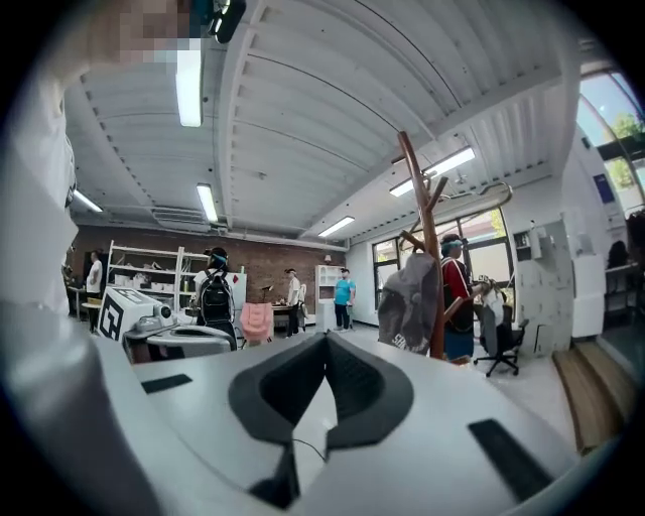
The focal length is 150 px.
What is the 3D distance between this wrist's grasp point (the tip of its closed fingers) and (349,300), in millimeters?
4015

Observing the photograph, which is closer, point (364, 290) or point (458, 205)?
point (458, 205)

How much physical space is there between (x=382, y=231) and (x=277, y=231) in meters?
3.107

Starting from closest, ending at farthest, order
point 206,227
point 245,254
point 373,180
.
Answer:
point 373,180, point 206,227, point 245,254

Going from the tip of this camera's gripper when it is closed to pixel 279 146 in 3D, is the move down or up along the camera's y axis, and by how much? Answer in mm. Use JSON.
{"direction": "up", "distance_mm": 1493}

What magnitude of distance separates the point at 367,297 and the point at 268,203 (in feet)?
12.864

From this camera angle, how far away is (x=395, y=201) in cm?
290.9

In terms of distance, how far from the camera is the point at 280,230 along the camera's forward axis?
4385 millimetres

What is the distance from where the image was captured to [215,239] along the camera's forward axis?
371.1 cm

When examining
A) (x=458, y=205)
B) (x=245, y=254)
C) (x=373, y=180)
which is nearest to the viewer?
(x=373, y=180)

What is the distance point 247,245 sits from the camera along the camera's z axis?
4122 millimetres

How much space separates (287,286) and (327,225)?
2.172 meters

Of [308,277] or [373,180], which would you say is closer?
[373,180]

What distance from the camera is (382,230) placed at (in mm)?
4186

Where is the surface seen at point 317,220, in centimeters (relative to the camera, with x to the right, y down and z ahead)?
(-16.5, -92.5, 347.9)

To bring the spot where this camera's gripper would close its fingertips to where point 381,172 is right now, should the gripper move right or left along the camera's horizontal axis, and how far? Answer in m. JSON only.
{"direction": "right", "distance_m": 0.786}

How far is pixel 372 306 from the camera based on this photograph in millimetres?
4545

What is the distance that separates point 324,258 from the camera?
204.12 inches

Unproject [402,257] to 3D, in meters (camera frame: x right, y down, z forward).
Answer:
(2.144, -0.063, 3.938)

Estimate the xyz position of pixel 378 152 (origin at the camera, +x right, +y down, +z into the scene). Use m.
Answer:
(0.714, -1.434, 1.727)

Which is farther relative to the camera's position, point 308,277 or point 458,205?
point 308,277

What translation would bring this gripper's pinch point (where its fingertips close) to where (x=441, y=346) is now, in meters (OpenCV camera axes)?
(0.302, 0.165, 0.190)

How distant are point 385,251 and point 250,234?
4.068 meters

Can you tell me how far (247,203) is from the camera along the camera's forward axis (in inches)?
113.01

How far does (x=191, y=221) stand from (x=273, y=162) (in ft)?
8.953

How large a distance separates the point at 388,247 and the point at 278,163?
12.210ft

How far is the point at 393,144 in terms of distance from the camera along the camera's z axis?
1567 mm
